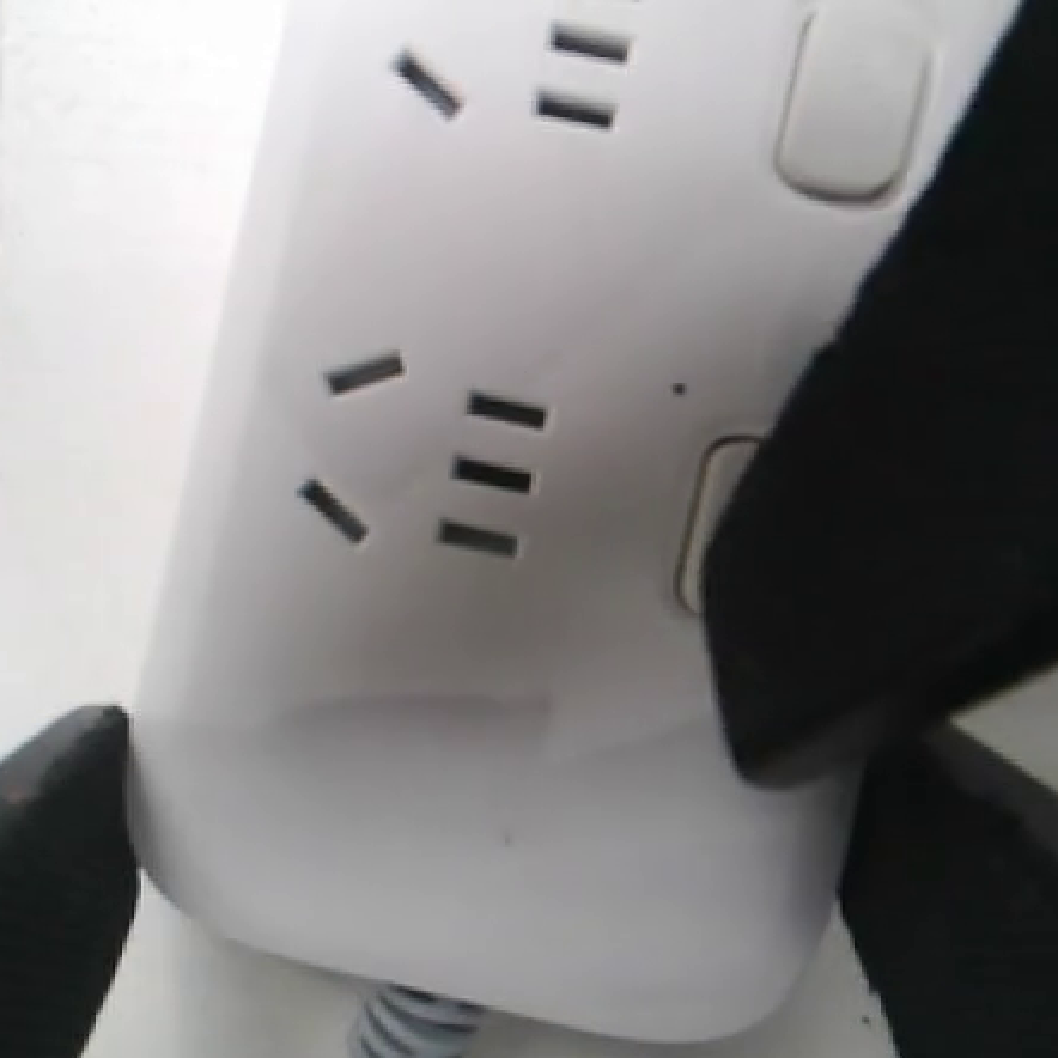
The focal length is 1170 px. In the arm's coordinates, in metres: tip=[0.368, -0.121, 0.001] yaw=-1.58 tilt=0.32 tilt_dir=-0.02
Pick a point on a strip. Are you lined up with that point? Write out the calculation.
Strip: at (439, 597)
Going straight down, the gripper lands at: (497, 835)
Gap right in the image ~ -0.005 m
Gap up in the image ~ 0.025 m
Image right, in the arm's axes = (cos(yaw), sin(yaw)) = (cos(-1.58), sin(-1.58)) = (-0.009, -1.000)
Image up, in the arm's axes = (-sin(yaw), cos(yaw)) = (1.000, -0.009)
Move = gap right * image right + gap up * image up = -0.005 * (-0.009, -1.000) + 0.025 * (1.000, -0.009) = (0.025, 0.005) m
New position = tip + move = (0.368, -0.121) + (0.025, 0.005) = (0.393, -0.116) m
Distance to move = sqrt(0.025**2 + 0.005**2) = 0.025 m
Lined up (within 0.02 m)? 0.025 >= 0.02, so no
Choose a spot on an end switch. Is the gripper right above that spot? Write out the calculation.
End switch: at (704, 515)
Going straight down, the gripper lands at: (497, 835)
Gap right in the image ~ 0.019 m
Gap up in the image ~ 0.032 m
Image right, in the arm's axes = (cos(yaw), sin(yaw)) = (cos(-1.58), sin(-1.58)) = (-0.009, -1.000)
Image up, in the arm's axes = (-sin(yaw), cos(yaw)) = (1.000, -0.009)
Move = gap right * image right + gap up * image up = 0.019 * (-0.009, -1.000) + 0.032 * (1.000, -0.009) = (0.032, -0.019) m
New position = tip + move = (0.368, -0.121) + (0.032, -0.019) = (0.400, -0.140) m
Distance to move = sqrt(0.032**2 + (-0.019)**2) = 0.037 m
Lined up (within 0.02 m)? 0.037 >= 0.02, so no
